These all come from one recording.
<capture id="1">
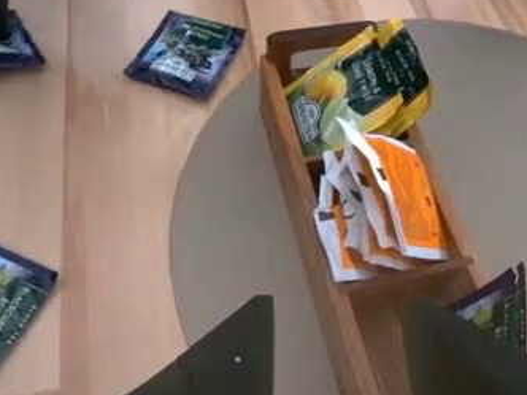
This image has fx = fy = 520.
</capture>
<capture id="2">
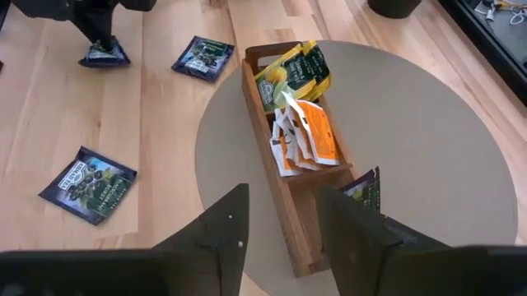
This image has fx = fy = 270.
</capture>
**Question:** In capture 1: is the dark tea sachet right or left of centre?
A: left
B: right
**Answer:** B

